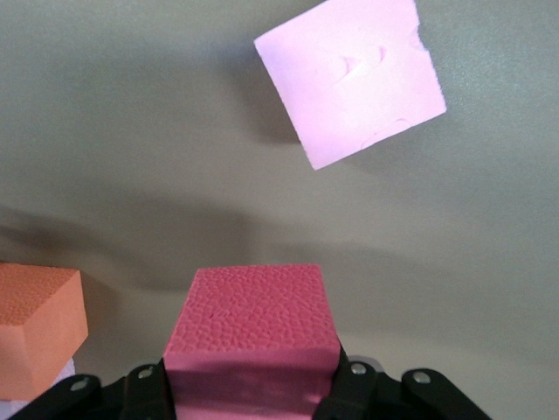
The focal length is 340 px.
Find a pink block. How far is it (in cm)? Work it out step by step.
Location: (348, 65)
Edges: (282, 102), (420, 41)
Span in pixels = √((420 - 282)² + (102 - 41)²) = 151 px
Physical span ≈ 5.9 cm
Depth = focal length · physical span / span in pixels = 340 · 5.9 / 151 = 13.3 cm
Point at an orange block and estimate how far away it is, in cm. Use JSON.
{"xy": [44, 324], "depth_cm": 20.9}
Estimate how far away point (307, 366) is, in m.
0.112
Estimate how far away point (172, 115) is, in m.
0.200
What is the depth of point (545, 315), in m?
0.251
